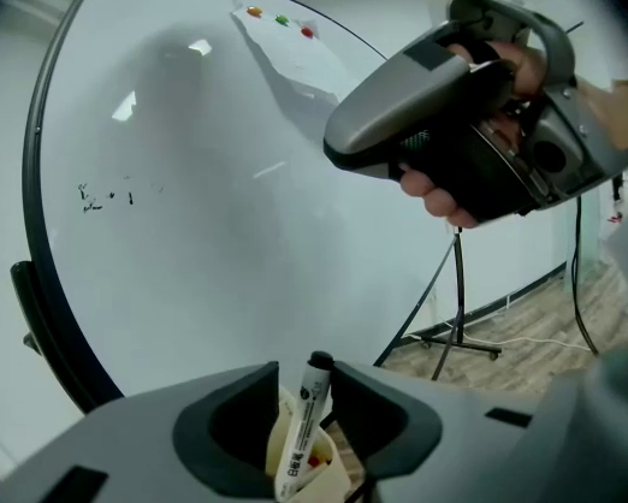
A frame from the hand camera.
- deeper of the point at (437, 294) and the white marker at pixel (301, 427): the point at (437, 294)
